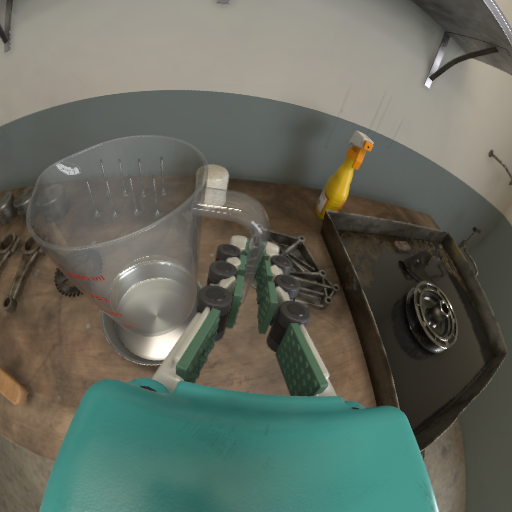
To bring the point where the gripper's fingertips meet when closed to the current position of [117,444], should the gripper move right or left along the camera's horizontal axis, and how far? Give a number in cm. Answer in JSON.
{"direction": "left", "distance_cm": 2.1}

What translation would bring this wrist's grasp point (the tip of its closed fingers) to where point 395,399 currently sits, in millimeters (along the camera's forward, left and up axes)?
(63, -195, -192)

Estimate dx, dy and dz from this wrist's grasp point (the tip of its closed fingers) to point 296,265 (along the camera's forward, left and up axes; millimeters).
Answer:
(230, -74, -11)

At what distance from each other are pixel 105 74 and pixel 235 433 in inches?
22.19

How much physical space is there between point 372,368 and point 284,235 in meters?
0.280

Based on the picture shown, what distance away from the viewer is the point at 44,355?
0.192 metres

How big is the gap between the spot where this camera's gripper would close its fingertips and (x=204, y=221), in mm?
301

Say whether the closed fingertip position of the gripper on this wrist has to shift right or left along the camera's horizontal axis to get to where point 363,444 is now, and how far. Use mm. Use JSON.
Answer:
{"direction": "right", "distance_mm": 26}

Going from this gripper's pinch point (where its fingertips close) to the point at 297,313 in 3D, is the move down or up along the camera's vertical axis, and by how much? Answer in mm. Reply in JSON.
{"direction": "down", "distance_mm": 20}

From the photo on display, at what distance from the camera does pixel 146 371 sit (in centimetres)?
23.5

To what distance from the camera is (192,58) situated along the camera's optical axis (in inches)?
11.47

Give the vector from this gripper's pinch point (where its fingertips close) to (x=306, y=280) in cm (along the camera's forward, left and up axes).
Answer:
(19.9, -8.5, -3.5)

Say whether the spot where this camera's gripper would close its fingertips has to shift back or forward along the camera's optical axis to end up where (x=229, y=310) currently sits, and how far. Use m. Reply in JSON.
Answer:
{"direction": "back", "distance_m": 0.056}

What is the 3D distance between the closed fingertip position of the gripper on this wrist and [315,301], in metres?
0.239

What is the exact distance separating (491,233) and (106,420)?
2.018 m

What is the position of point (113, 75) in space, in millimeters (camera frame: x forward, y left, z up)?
(272, 295, 373)

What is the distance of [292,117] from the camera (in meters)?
0.427

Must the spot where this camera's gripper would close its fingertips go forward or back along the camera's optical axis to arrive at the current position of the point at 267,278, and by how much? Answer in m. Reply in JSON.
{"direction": "back", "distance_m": 0.029}

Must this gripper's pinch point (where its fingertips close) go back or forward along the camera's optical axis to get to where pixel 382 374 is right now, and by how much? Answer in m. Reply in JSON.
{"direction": "forward", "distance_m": 0.102}

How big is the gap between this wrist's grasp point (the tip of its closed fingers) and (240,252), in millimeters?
18
